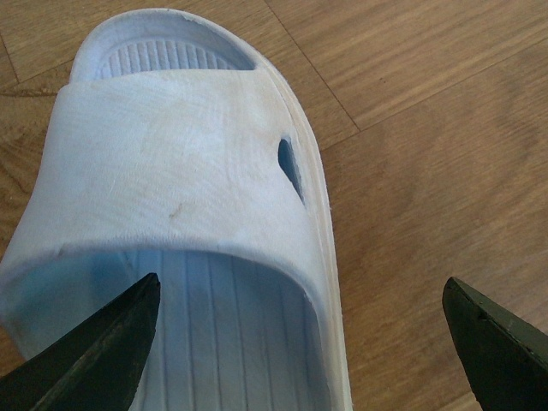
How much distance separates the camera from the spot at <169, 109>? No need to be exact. 0.10m.
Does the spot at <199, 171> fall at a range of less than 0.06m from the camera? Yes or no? No.
